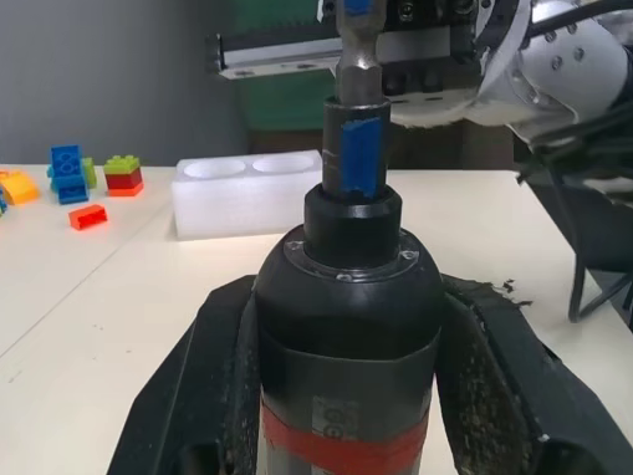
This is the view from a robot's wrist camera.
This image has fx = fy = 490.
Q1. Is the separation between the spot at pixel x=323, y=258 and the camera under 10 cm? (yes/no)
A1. yes

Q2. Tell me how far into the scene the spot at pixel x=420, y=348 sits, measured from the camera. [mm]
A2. Somewhere near 78 mm.

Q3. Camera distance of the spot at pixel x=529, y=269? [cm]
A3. It's about 38.8 cm away.

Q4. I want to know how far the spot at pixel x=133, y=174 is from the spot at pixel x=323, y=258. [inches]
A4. The distance is about 21.0 in.

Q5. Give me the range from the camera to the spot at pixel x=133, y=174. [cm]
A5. Approximately 56.3 cm.

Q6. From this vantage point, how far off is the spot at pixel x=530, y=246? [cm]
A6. Estimated at 42.3 cm.

